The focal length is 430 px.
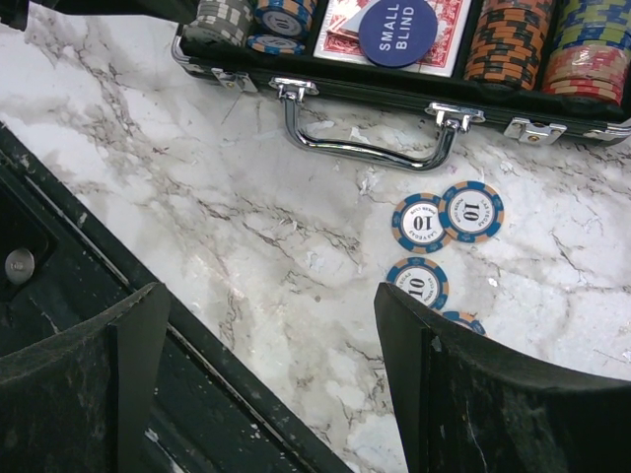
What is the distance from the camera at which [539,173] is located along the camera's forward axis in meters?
0.277

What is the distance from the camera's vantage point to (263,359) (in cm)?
29.7

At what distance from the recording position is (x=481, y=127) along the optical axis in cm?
28.8

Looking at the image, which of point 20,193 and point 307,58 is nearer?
point 307,58

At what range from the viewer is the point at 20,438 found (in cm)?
6.3

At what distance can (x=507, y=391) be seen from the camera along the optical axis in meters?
0.062

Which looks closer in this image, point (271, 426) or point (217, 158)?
point (271, 426)

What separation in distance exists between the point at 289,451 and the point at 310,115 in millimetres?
235

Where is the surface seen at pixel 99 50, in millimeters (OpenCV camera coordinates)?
(-187, -161, 357)

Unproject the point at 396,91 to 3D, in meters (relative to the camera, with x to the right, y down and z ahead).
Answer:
(0.049, -0.089, 0.265)

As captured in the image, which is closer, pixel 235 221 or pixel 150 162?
pixel 235 221

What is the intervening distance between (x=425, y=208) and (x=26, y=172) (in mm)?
335

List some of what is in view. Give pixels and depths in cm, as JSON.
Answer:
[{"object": "silver handle", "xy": [366, 148], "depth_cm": 29.0}]

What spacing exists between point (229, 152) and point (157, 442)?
8.68 inches

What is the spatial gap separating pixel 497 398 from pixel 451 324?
4.1 centimetres

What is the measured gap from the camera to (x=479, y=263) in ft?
0.911

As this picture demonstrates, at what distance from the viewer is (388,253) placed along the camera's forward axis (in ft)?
0.949

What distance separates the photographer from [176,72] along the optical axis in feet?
1.110
